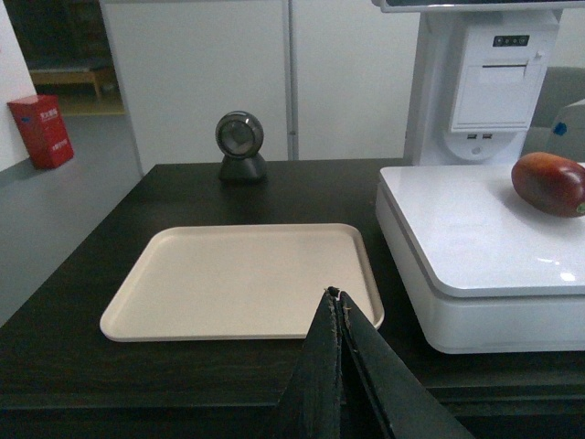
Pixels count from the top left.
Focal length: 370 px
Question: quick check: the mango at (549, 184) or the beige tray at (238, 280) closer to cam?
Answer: mango

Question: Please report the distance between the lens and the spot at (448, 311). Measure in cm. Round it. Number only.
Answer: 32

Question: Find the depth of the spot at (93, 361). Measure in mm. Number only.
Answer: 365

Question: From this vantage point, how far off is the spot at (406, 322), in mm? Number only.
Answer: 391

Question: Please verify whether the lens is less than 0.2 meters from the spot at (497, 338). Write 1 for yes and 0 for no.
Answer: 0

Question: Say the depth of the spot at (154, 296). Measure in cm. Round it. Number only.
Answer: 44

